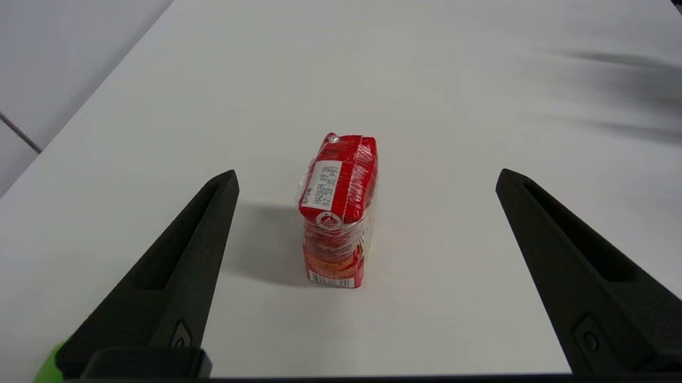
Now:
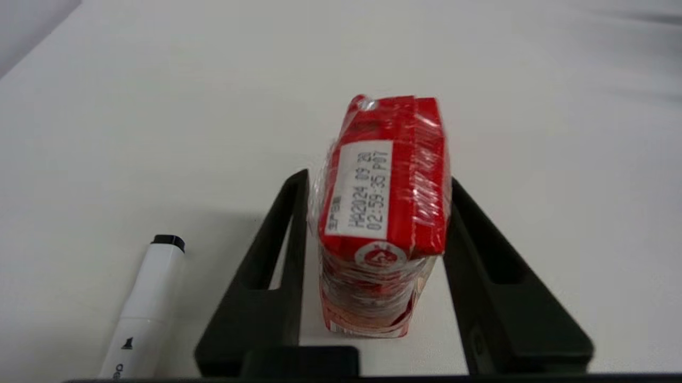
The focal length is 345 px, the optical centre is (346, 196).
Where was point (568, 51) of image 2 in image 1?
[516, 85]
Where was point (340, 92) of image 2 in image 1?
[333, 116]
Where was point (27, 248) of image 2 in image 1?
[115, 224]
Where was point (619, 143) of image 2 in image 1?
[541, 159]
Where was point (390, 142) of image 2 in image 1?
[341, 162]
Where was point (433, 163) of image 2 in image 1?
[363, 175]
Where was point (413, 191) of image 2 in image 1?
[348, 188]
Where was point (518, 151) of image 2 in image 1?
[461, 164]
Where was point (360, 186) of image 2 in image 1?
[321, 184]
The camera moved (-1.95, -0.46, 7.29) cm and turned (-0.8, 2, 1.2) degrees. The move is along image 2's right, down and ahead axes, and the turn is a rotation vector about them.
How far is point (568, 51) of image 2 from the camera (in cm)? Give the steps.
Match in image 1: (516, 85)
Lens distortion: small
Without the rotation = (516, 85) rotated by (0.8, -2, -1.2) degrees = (500, 78)
Parallax in x = 500 - 568 = -68 px
Pixels from centre = 500 - 346 = 154 px
Depth = (focal length * move right - pixels from centre * move ahead) / parallax = (345 * (-1.95) - 154 * 7.29) / (-68) = (-672.75 - 1122.66) / (-68) = -1795.41 / (-68) = 26.4 cm
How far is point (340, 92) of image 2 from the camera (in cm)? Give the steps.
Match in image 1: (333, 116)
Lens distortion: small
Without the rotation = (333, 116) rotated by (0.8, -2, -1.2) degrees = (319, 111)
Parallax in x = 319 - 340 = -21 px
Pixels from centre = 319 - 346 = -27 px
Depth = (focal length * move right - pixels from centre * move ahead) / parallax = (345 * (-1.95) - (-27) * 7.29) / (-21) = (-672.75 - (-196.83)) / (-21) = -475.92 / (-21) = 22.7 cm
